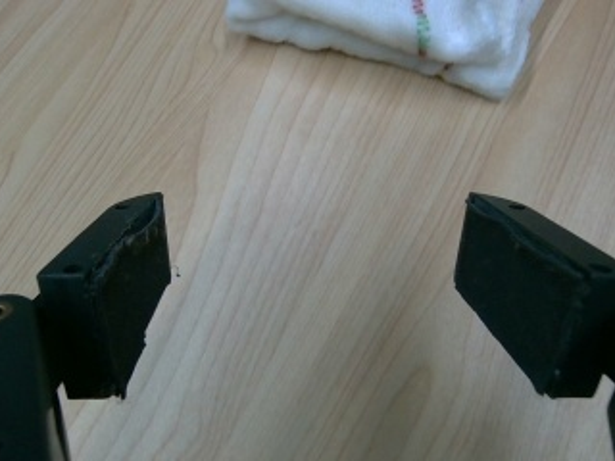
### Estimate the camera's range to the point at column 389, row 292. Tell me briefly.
Estimated at 150 mm.

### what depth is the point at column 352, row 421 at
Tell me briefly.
The point at column 352, row 421 sits about 136 mm away.

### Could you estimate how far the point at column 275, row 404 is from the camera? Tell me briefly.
Somewhere near 143 mm.

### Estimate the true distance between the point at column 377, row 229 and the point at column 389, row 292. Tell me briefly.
I'd say 25 mm.

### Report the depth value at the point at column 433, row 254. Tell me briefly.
Maybe 152 mm.

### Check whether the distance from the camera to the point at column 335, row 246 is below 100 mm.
No

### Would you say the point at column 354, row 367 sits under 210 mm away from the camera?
Yes

